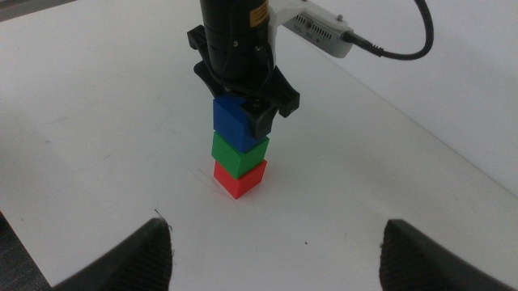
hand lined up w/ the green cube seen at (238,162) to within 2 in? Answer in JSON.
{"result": false}
